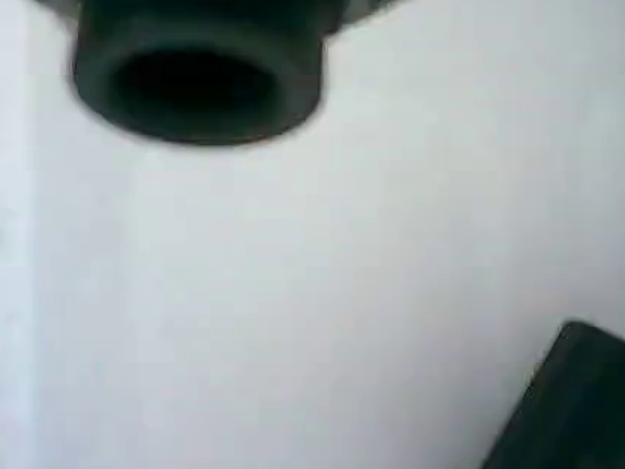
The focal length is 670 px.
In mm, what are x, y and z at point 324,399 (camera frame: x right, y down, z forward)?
(4, 58, 239)

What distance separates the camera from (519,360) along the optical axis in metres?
0.23

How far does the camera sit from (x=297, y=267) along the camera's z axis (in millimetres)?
233

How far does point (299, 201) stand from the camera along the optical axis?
22.9cm

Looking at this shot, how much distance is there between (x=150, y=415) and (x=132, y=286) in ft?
0.15

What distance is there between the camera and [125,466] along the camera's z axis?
0.24 meters

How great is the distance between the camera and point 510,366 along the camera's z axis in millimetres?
234

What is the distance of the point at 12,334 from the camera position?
9.45 inches

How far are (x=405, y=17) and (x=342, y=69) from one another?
0.03 meters

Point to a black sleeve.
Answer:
[198,84]

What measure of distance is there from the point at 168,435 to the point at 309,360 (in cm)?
5.7

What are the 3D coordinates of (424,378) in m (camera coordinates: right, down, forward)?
(0.039, 0.050, 0.236)

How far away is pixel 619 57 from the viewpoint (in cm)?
21.7

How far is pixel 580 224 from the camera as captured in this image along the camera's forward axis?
226 mm
